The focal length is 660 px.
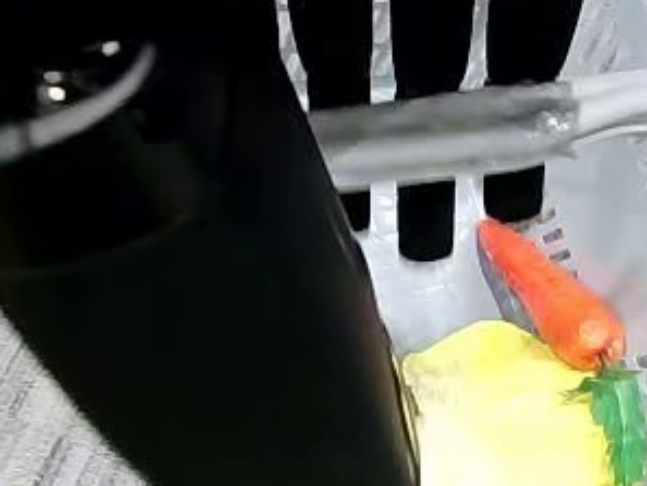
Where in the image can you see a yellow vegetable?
(510, 441)

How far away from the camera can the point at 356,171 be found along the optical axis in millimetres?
106

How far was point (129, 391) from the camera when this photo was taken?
0.071 m

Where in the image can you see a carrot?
(550, 295)

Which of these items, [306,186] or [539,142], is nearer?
[306,186]

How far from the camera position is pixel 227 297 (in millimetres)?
68

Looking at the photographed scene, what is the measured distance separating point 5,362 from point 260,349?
0.740 meters

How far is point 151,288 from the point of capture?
65 millimetres

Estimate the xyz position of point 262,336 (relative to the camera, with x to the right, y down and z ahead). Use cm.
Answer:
(-0.6, 1.0, 7.3)

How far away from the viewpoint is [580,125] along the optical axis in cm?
12.0

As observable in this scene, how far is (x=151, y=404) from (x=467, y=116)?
0.063 m

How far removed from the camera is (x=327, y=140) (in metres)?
0.101

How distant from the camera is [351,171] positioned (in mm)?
106

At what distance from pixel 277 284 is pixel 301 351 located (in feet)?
0.033

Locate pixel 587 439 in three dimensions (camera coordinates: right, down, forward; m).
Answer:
(0.149, 0.111, 0.367)

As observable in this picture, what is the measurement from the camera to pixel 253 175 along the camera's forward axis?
0.213 feet

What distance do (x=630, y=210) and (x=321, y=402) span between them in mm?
334
